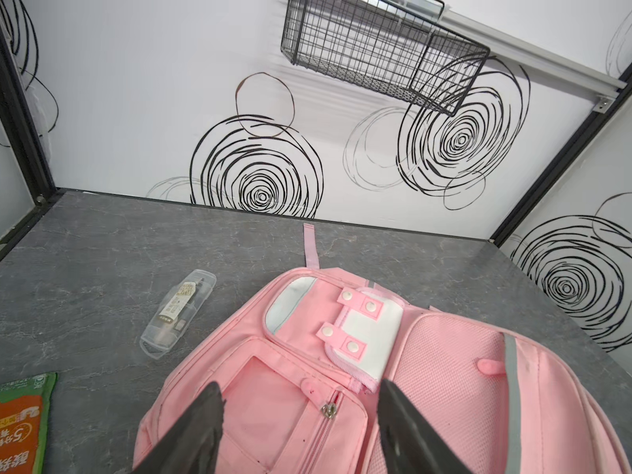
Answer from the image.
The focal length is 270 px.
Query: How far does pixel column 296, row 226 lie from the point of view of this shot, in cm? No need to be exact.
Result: around 63 centimeters
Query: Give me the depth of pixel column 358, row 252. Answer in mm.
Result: around 615 millimeters
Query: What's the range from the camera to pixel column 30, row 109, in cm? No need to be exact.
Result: around 46 centimeters
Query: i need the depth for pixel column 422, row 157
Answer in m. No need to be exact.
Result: around 0.68 meters
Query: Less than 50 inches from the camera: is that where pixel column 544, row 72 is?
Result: yes
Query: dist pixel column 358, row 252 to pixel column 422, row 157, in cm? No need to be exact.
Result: around 29 centimeters
